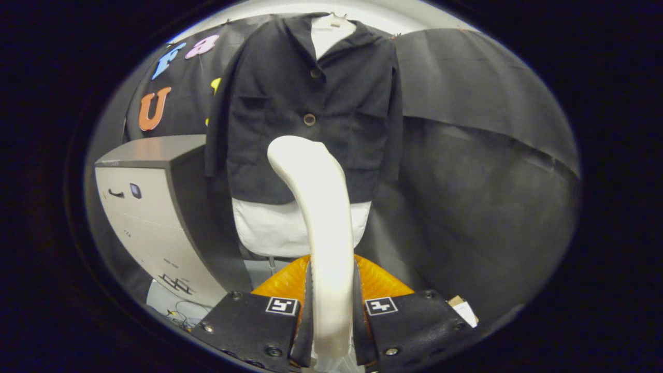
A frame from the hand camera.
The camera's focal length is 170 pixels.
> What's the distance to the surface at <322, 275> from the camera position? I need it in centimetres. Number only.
9.6
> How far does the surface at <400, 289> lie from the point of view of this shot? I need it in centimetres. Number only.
7.7
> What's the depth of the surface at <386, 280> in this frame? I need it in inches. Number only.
3.6
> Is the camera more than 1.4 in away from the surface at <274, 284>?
yes
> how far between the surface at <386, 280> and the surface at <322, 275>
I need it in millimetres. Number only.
42
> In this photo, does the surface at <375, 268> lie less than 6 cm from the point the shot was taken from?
no
